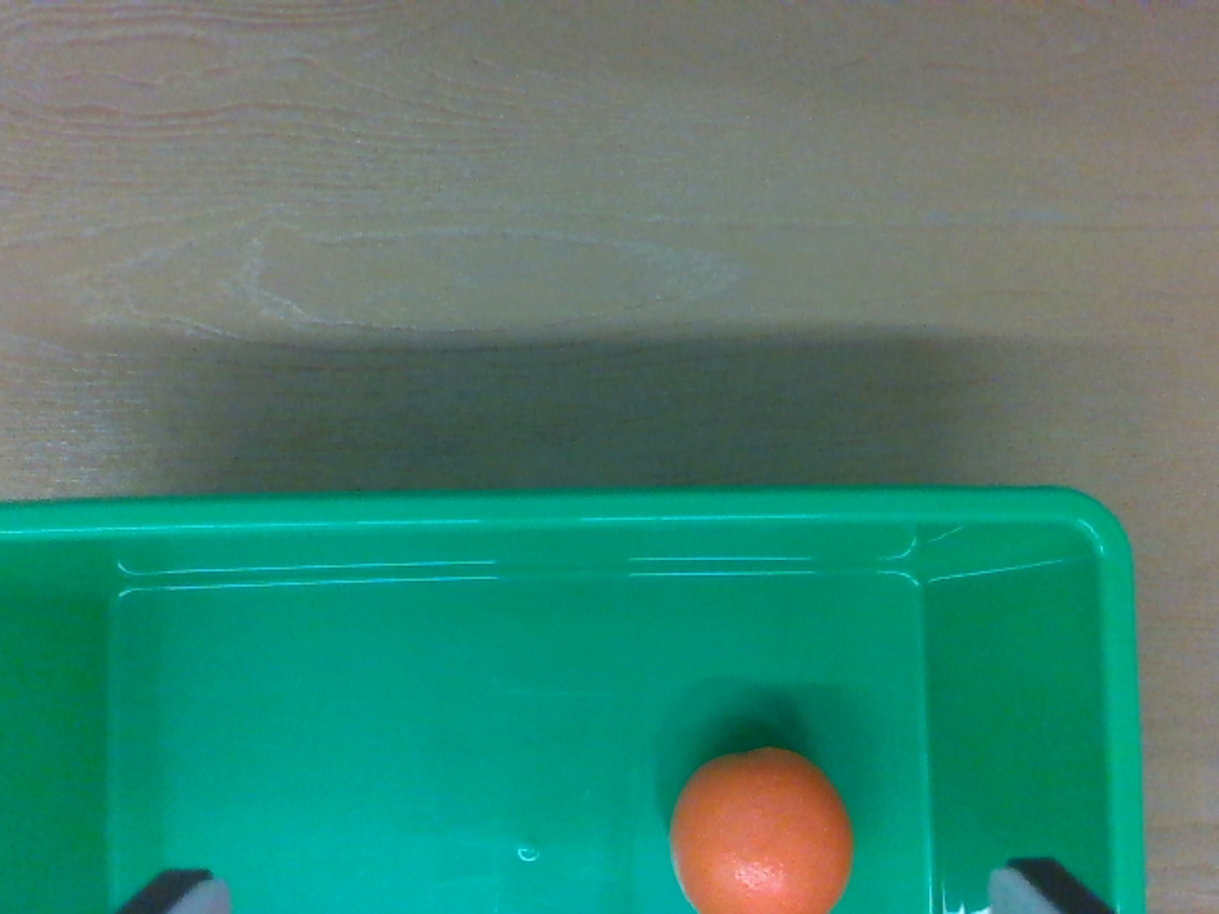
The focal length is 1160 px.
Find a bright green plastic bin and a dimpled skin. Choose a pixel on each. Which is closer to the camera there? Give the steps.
Bright green plastic bin: pixel (572, 518), depth ≈ 37.3 cm
Dimpled skin: pixel (762, 833), depth ≈ 43.7 cm
Comparison: 37.3 < 43.7
Closer: bright green plastic bin
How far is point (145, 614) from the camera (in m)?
0.49
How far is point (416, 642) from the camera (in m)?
0.50
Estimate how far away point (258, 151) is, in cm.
50.4
